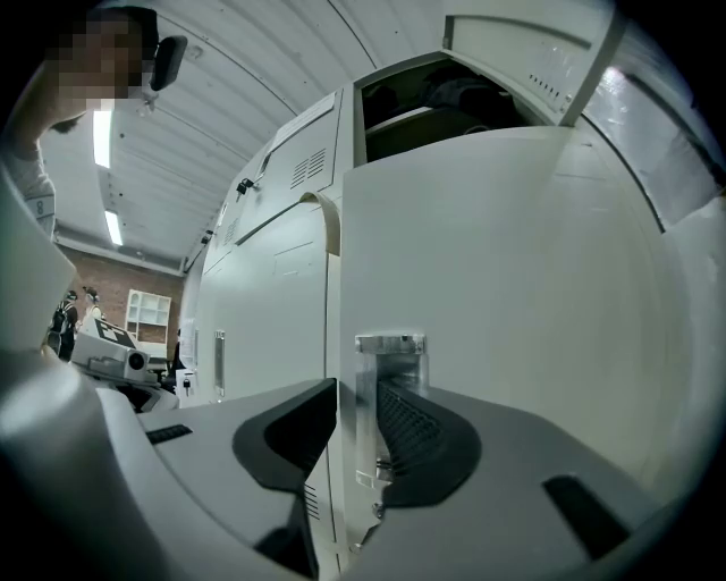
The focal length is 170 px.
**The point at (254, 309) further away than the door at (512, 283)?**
Yes

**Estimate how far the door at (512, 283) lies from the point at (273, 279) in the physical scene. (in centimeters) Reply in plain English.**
The estimated distance from the door at (512, 283) to the point at (273, 279) is 23.8 centimeters.

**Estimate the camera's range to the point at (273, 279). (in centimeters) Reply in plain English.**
In camera coordinates, the point at (273, 279) has a depth of 20.1 centimeters.

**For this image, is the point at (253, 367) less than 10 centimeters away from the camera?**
No

